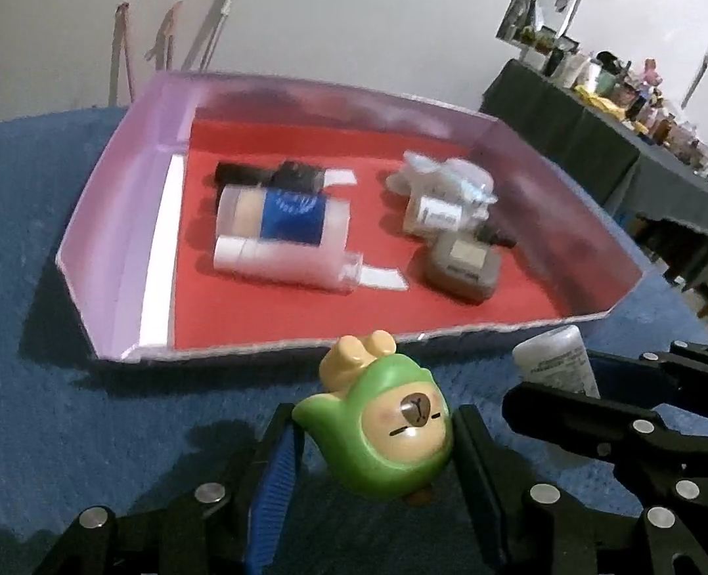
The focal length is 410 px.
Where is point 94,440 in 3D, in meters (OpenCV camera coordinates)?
(-0.110, 0.062, 0.136)

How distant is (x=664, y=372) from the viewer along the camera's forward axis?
0.400ft

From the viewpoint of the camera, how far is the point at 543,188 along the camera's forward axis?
307mm

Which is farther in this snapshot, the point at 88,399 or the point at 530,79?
the point at 530,79

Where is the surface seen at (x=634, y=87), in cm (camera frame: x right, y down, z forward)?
(108.7, -81.8, 117.6)

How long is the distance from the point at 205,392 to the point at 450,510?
0.120 m

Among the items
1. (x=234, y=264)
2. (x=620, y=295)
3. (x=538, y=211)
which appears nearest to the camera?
(x=234, y=264)

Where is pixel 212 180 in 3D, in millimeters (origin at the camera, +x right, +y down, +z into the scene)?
(-104, -80, 280)

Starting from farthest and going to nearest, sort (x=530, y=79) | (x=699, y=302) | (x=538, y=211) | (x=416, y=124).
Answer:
(x=699, y=302), (x=530, y=79), (x=416, y=124), (x=538, y=211)

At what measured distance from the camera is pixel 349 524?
0.142m

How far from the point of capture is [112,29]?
2.785 ft

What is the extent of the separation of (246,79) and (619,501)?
15.16 inches

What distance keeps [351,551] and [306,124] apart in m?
0.306

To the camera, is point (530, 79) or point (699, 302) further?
point (699, 302)

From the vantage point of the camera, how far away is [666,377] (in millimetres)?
120

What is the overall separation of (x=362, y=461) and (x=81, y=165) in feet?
1.026

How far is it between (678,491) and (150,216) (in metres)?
0.289

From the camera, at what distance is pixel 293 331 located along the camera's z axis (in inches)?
7.93

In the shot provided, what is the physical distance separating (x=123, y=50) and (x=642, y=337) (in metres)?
1.355

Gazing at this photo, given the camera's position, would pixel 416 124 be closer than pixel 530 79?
Yes

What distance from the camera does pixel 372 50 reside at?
114.5 centimetres

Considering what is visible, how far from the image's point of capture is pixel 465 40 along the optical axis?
1181 millimetres

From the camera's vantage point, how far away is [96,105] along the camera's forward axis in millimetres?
998
